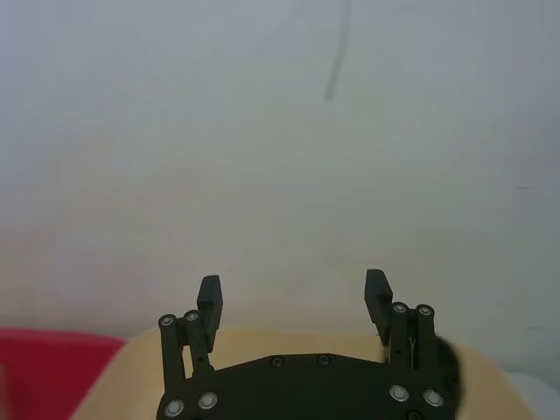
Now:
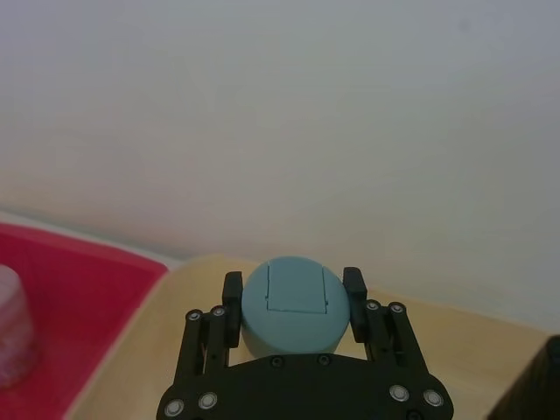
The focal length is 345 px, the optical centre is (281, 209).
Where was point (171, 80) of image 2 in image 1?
[122, 193]
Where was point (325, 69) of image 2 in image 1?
[234, 172]
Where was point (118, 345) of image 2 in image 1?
[85, 407]
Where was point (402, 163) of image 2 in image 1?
[306, 229]
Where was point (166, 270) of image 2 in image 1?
[124, 343]
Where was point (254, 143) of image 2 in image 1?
[191, 231]
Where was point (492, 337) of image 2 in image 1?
hidden
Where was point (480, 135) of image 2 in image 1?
[354, 201]
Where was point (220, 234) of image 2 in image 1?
[176, 310]
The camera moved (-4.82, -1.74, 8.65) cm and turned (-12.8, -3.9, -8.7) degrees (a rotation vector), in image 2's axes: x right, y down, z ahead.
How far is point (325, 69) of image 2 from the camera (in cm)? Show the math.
Same point in image 1: (234, 172)
Lens distortion: small
Corrected for the turn = (234, 172) rotated by (12.8, 3.9, 8.7) degrees = (268, 86)
Shift in x = 268 - 325 = -57 px
Pixels from centre = 268 - 281 = -13 px
Depth = (focal length * move right - pixels from centre * move ahead) / shift = (345 * (-4.82) - (-13) * 8.65) / (-57) = (-1662.9 - (-112.45)) / (-57) = -1550.45 / (-57) = 27.2 cm
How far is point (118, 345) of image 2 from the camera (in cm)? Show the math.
Same point in image 1: (85, 407)
Lens distortion: small
Corrected for the turn = (85, 407) rotated by (12.8, 3.9, 8.7) degrees = (111, 285)
Shift in y = 285 - 345 = -60 px
Pixels from centre = 285 - 209 = 76 px
Depth = (focal length * move down - pixels from centre * move ahead) / shift = (345 * (-1.74) - 76 * 8.65) / (-60) = (-600.3 - 657.4) / (-60) = -1257.7 / (-60) = 21.0 cm
